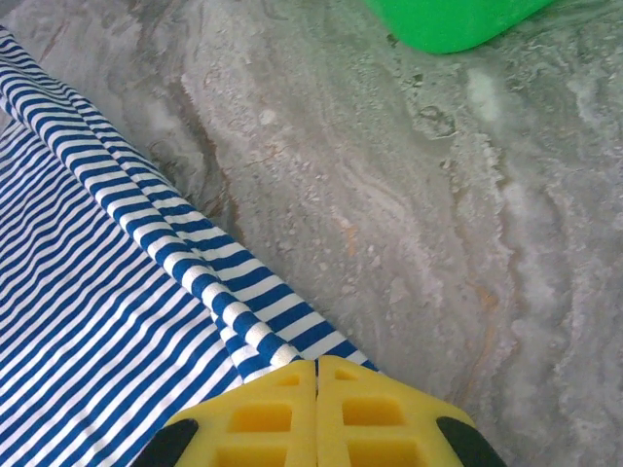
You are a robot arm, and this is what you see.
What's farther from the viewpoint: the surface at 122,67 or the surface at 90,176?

The surface at 122,67.

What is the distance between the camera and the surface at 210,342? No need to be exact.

About 0.17 m.

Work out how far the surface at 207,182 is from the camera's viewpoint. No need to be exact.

About 0.21 m.

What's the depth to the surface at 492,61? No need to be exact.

About 0.18 m.

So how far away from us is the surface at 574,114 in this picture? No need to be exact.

About 0.16 m.

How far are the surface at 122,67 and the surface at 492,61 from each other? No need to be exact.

About 0.26 m.

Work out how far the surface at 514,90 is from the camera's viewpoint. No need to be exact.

About 0.17 m.

